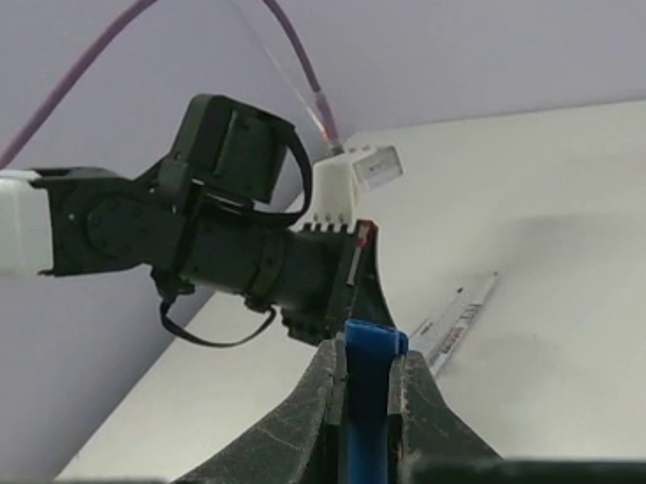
(1) How far is the surface at <521, 196> from where the picture was taken? I need it in centimetres. No need to be exact.
Solution: It's about 68 cm away.
(2) Q: distance between the surface at <80, 273> and the surface at <50, 405>? I need it in centimetres. No need to be exact.
Solution: Estimated: 46 cm.
(3) Along the viewing direction, how far away is the surface at <60, 171>? I need it in centimetres. No need to be exact.
Solution: The depth is 44 cm.
(4) Who is nearer to the camera, the surface at <613, 187> or the surface at <50, 405>?
Solution: The surface at <613, 187> is nearer.
(5) Is the surface at <80, 273> located more distant from the camera compared to the surface at <30, 301>?
Solution: no
(6) How far apart are the surface at <60, 171> and the surface at <521, 196> in real space, point to point? I need it in centimetres. No need to be exact.
Solution: ~43 cm
(7) The surface at <30, 301> from the surface at <219, 127>, distance? I need it in centimetres. No need to be exact.
Solution: I'd say 45 cm.
(8) In this picture, how far from the camera is the surface at <219, 127>? I need it in centimetres. No need to be exact.
Solution: The camera is 45 cm from the surface at <219, 127>.
